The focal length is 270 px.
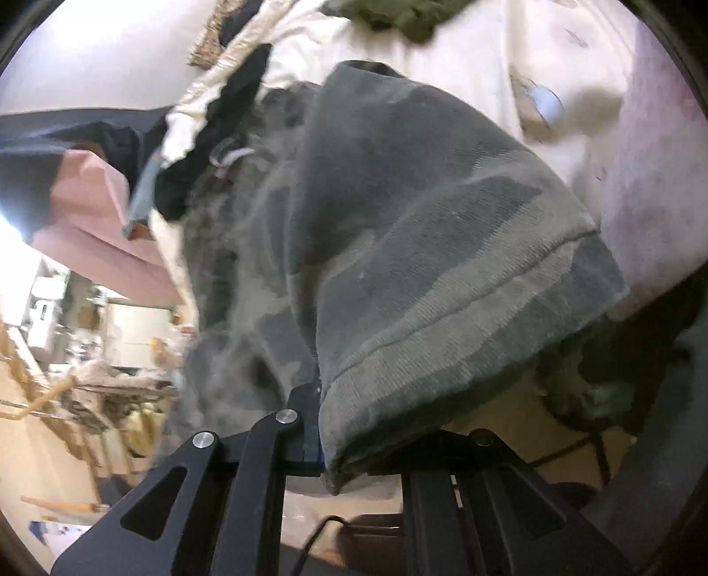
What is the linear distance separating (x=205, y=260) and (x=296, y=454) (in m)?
0.369

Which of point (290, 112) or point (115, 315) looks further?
point (115, 315)

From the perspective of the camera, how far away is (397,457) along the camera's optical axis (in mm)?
63

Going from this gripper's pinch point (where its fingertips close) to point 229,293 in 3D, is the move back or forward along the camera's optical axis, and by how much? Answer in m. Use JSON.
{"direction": "forward", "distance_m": 0.184}

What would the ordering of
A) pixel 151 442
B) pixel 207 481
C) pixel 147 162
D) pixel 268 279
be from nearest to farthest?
pixel 207 481 < pixel 268 279 < pixel 147 162 < pixel 151 442

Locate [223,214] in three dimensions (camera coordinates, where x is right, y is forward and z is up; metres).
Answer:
(-0.189, 0.390, 0.128)

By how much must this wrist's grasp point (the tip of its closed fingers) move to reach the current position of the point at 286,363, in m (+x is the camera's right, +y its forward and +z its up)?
(-0.045, 0.073, -0.016)

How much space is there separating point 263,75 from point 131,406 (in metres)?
2.018

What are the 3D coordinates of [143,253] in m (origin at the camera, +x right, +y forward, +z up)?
(-0.710, 0.773, 0.149)

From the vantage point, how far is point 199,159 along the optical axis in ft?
1.674

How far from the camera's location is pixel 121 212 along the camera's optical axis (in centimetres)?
58.4

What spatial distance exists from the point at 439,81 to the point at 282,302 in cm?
23.3

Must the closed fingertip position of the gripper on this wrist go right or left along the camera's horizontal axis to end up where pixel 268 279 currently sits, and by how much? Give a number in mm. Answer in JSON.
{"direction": "left", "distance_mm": 71}

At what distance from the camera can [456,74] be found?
154mm

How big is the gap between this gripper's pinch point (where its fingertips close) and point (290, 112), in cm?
37.4

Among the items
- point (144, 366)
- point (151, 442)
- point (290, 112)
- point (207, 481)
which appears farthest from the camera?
point (144, 366)

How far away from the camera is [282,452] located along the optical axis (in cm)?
6.6

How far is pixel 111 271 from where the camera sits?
732mm

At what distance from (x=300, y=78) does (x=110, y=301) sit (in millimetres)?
2862

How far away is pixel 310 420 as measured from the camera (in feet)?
0.257

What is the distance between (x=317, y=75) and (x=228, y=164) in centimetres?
21.9

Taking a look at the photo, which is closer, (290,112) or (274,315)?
(274,315)

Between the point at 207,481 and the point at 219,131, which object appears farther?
the point at 219,131

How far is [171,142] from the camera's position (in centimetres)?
75.6

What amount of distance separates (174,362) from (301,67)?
2222mm

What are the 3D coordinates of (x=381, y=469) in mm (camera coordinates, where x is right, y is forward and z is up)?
(10, 62, -46)

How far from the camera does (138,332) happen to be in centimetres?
210.5
